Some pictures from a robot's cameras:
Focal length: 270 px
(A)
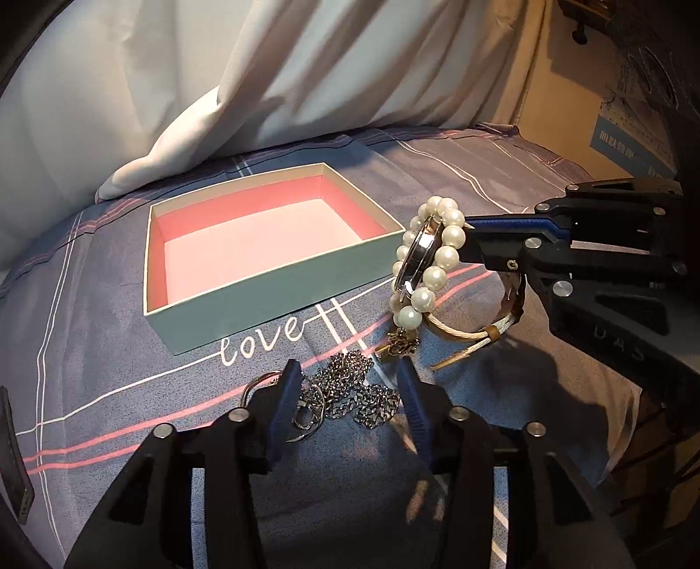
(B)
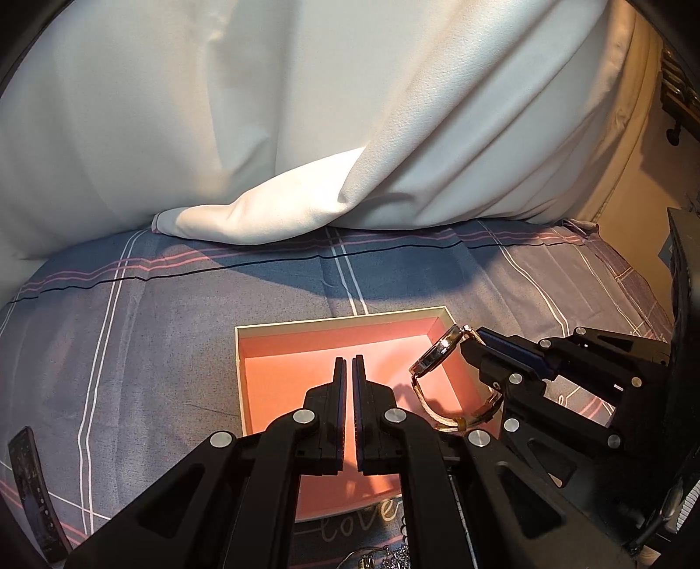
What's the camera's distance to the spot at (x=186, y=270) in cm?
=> 29.5
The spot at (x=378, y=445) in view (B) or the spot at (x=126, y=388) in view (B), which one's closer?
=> spot at (x=378, y=445) in view (B)
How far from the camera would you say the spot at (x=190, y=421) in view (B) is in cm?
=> 18.3
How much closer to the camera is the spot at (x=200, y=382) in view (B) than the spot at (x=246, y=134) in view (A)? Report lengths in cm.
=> 12.6
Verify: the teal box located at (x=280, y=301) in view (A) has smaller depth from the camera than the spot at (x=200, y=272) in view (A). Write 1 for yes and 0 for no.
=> 1
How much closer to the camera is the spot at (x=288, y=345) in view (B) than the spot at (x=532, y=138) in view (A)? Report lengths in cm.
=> 52.7
